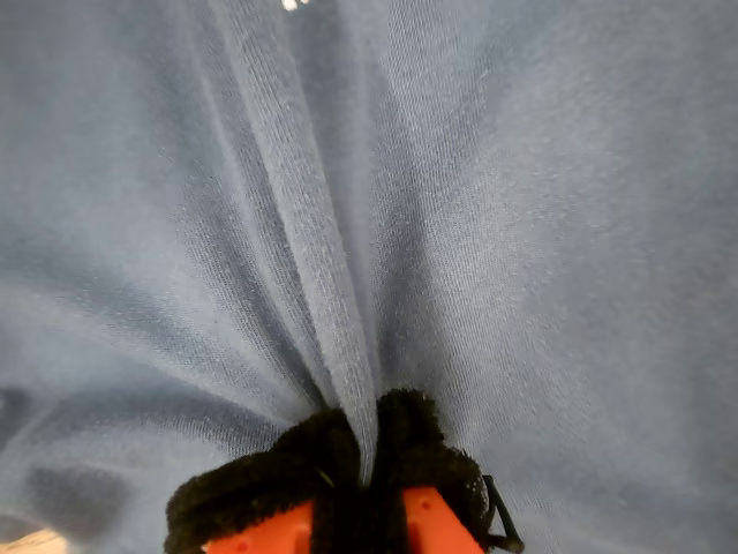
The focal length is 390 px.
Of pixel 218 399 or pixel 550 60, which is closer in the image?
pixel 550 60

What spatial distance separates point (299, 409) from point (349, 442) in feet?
0.063

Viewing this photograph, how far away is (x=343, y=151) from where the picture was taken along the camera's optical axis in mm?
88

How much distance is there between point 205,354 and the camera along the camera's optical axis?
4.11 inches

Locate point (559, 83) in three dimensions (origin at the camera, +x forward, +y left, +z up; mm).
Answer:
(81, -46, 40)

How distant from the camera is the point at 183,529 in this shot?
0.072 metres

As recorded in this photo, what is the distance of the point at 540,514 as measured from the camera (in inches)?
4.51

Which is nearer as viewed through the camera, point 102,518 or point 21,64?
point 21,64

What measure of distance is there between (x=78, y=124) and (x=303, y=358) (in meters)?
0.075

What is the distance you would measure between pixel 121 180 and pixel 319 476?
0.267 ft

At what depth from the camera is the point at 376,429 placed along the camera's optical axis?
0.312ft

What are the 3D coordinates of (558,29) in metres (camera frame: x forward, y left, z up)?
(0.076, -0.043, 0.048)

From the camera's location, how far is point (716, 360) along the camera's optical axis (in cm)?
9.4

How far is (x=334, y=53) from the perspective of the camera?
80mm

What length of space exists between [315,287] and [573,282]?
0.206ft

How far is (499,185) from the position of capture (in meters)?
0.090

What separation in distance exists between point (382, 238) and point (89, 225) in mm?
72

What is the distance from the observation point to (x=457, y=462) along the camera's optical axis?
8.4 cm

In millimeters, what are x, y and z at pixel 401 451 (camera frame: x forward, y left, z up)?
(84, -14, -38)
